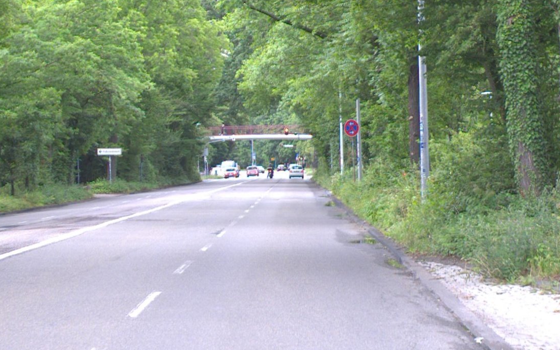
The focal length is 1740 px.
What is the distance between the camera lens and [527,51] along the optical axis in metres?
22.7

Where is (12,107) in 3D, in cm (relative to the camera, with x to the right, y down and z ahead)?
(-1082, -271, 7061)

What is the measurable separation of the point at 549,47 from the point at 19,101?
150ft

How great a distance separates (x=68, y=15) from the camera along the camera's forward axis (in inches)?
2786

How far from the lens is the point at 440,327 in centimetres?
1506

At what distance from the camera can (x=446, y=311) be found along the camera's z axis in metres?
16.5

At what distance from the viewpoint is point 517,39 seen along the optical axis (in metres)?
22.7

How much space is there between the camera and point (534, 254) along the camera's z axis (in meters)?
19.4

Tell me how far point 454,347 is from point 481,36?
11295mm

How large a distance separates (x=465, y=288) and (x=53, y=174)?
58229 millimetres

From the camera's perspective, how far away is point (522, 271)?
19.2 meters

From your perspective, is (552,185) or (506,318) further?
(552,185)

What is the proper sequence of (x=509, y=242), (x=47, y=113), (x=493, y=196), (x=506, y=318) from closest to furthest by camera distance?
(x=506, y=318)
(x=509, y=242)
(x=493, y=196)
(x=47, y=113)

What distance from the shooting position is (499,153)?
28612mm

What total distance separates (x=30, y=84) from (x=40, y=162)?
5797mm

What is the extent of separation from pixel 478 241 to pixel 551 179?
5.02 feet

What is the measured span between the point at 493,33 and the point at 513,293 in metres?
6.05

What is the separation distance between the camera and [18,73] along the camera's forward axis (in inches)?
2689

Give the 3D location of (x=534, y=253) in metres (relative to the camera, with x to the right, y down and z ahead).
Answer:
(2.83, 0.88, 19.42)

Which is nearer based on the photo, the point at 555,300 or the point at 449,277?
the point at 555,300

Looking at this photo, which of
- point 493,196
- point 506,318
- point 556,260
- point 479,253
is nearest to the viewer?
point 506,318

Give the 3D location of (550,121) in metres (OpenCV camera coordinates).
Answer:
(3.52, -0.69, 22.73)

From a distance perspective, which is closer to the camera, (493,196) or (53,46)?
(493,196)
